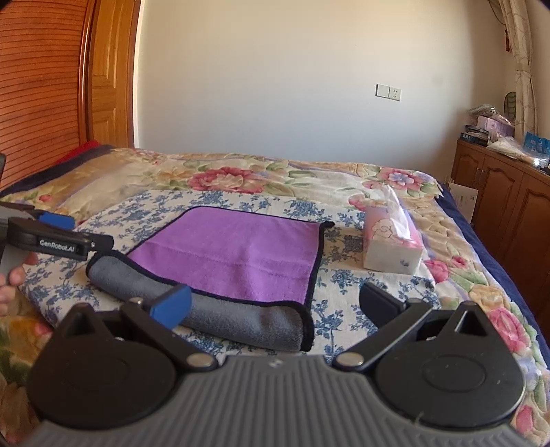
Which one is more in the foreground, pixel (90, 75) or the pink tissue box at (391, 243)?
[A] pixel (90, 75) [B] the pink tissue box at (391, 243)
B
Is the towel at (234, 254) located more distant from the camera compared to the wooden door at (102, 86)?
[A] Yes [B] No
B
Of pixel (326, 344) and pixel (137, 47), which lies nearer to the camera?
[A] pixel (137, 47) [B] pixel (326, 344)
B
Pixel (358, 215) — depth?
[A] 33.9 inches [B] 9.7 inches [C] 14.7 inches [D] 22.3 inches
D
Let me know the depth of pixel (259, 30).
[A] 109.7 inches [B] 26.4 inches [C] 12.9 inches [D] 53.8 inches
D
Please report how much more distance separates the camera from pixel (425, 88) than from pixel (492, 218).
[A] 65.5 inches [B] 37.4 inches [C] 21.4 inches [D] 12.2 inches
D
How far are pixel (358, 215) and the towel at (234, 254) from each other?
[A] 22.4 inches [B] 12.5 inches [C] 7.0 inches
B
